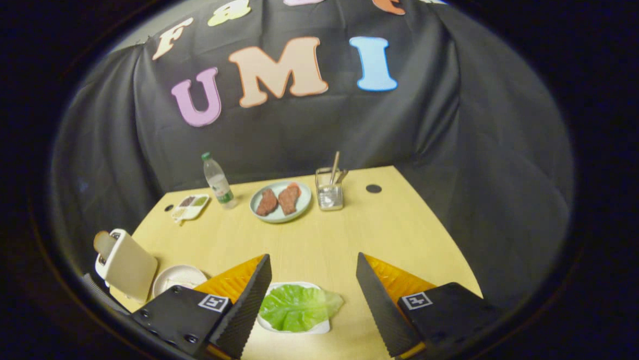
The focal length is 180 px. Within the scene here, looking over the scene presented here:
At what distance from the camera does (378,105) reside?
67.4 cm

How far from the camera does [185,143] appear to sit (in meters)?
0.70

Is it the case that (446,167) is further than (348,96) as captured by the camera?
Yes

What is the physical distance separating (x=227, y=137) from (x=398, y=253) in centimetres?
81.9

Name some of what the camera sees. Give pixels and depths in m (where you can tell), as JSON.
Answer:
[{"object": "tabletop", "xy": [346, 241], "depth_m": 0.430}, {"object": "small white tray", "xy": [318, 328]}, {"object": "pale bread slice", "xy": [180, 282]}]

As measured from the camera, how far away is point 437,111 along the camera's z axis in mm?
651

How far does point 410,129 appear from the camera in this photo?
0.71m

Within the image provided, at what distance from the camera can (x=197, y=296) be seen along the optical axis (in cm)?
5.6

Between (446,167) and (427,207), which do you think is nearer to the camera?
(427,207)

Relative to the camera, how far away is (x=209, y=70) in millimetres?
527

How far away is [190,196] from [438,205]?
1.34 meters

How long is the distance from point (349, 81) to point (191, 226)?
2.877ft

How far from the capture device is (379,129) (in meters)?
0.72

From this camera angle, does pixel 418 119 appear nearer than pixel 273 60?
No

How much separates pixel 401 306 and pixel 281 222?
1.592 feet

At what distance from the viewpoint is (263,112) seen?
67.2 cm

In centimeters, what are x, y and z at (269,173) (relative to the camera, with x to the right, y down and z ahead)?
(-23.5, -3.7, 82.6)

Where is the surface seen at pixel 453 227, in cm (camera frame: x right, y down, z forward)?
(75.1, 29.1, 76.2)
